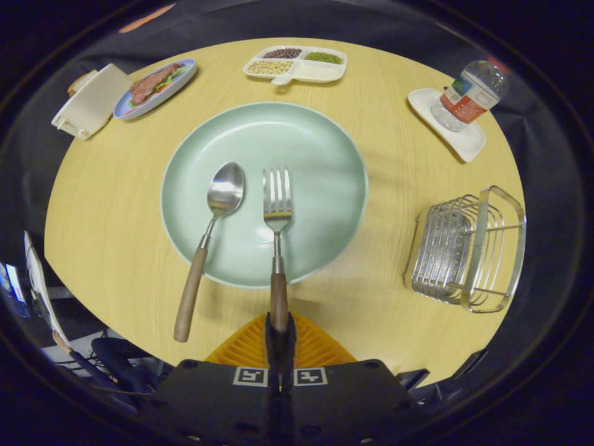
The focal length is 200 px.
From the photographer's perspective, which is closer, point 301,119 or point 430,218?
point 430,218

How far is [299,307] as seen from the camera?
17.5 cm

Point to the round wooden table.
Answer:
(103, 204)

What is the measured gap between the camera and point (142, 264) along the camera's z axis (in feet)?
0.599

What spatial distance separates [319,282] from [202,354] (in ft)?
0.585

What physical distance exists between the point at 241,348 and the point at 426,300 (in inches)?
7.68

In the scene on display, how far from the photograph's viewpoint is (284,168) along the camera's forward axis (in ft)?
0.627

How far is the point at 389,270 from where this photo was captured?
0.585 ft

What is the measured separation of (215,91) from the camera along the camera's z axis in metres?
0.225

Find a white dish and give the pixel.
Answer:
[464,139]

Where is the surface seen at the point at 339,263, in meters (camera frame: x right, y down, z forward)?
(0.040, 0.043, 0.181)

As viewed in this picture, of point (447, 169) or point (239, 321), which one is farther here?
point (447, 169)

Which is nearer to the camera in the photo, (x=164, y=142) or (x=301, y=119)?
(x=301, y=119)

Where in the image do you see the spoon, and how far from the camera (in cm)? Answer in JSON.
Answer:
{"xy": [223, 192], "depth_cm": 18.3}

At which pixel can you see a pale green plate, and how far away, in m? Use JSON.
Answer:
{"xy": [319, 142], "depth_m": 0.191}

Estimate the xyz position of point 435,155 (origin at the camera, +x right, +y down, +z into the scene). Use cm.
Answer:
(18.3, -10.1, 20.0)

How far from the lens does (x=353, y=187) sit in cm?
17.8

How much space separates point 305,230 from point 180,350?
9.18 inches

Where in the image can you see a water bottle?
(471, 93)

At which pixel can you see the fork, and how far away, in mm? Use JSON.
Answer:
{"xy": [277, 210], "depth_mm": 178}

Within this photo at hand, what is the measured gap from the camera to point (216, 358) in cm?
7.1

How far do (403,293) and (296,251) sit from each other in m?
0.124

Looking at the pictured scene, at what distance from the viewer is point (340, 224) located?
0.178 m
